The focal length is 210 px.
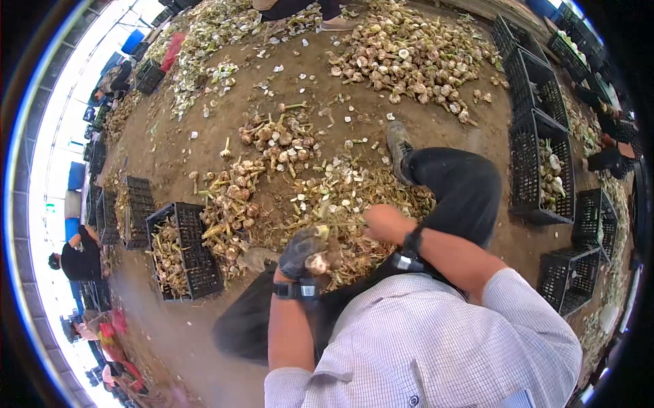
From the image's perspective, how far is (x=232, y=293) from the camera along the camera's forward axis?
2.800ft

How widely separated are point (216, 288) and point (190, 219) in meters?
0.34

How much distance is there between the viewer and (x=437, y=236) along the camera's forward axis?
36.6 cm

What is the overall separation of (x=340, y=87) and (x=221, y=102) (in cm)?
66.0

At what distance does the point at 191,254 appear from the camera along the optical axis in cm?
75.0

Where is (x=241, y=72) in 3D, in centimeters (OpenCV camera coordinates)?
(-49.1, -78.0, 89.9)

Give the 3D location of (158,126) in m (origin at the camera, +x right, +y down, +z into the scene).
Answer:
(-1.210, -0.605, 1.013)

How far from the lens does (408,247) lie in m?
0.40

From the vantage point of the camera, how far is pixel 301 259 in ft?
1.22

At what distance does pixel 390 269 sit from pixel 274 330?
271 mm

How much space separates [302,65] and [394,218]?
0.89 m

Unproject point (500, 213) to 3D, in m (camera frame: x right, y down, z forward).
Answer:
(0.689, 0.008, 0.635)

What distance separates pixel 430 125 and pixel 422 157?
28.9 centimetres

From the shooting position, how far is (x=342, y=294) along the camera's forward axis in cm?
42.9

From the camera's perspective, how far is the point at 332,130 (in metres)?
0.84

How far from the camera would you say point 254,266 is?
0.77 meters

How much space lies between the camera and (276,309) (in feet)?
1.23
